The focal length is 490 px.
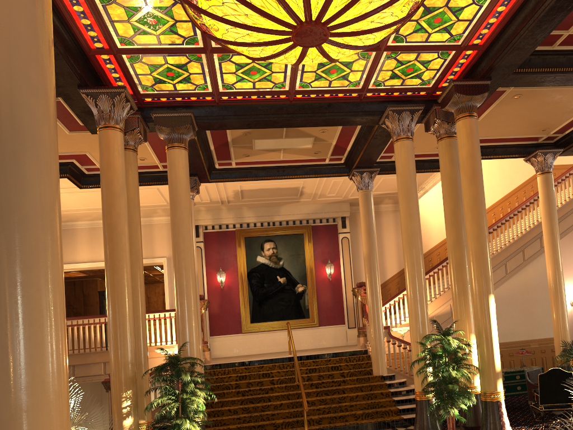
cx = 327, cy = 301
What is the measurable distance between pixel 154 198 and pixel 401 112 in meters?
8.29

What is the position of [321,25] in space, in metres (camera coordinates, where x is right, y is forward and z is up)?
(-0.08, 5.53, 3.14)

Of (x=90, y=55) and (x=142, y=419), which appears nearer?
(x=90, y=55)

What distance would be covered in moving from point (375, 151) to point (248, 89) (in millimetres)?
3504

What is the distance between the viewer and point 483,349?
770cm

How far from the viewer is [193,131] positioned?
8.20 metres

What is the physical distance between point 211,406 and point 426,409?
4.80 m

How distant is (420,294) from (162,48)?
17.9 feet

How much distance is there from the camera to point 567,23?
7.01 m

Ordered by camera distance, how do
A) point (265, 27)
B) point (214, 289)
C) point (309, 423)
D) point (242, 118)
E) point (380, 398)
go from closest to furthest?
point (265, 27) → point (242, 118) → point (309, 423) → point (380, 398) → point (214, 289)

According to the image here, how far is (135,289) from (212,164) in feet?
14.9

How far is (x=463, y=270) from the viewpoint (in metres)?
8.56

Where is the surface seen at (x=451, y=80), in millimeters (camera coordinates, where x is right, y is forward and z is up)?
(1963, 7740, 3520)

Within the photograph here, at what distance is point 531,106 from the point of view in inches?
384

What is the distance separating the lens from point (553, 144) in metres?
12.0

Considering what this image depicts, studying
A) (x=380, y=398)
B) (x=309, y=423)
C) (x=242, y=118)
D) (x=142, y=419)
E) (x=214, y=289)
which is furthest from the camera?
(x=214, y=289)

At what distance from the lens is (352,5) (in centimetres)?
534

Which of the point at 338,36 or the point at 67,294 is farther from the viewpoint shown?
the point at 67,294

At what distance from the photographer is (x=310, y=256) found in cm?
1638

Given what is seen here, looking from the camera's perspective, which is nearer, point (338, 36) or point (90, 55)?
point (338, 36)

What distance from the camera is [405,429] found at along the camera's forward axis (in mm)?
9679

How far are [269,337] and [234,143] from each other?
737 cm

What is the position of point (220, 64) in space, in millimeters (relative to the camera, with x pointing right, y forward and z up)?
(-1595, 7227, 3519)
